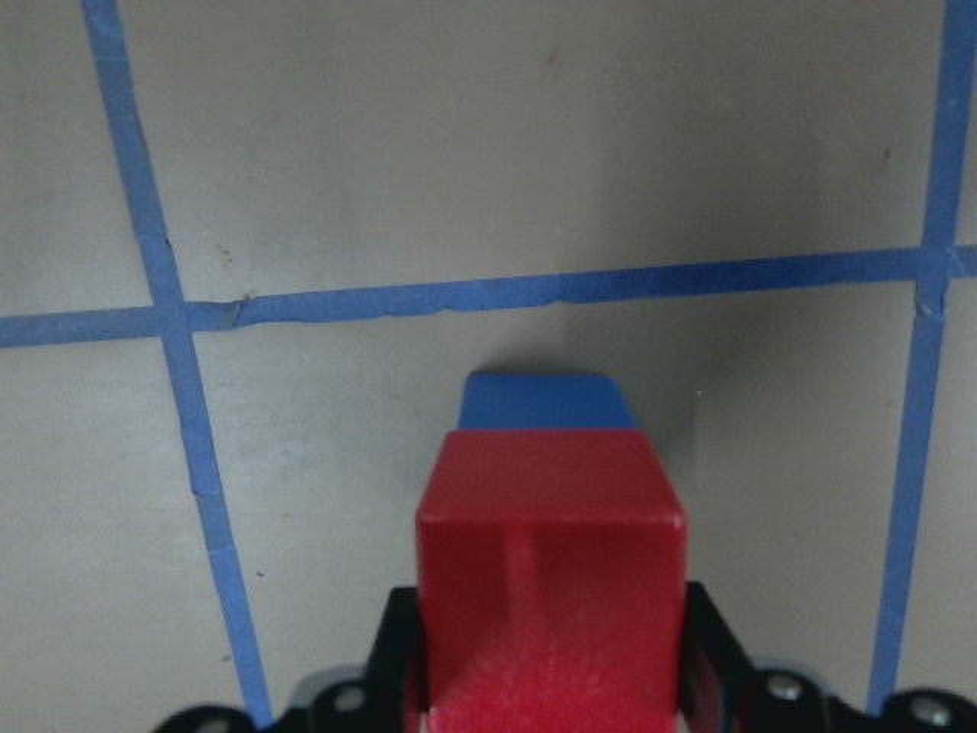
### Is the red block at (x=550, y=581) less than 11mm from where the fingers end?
nope

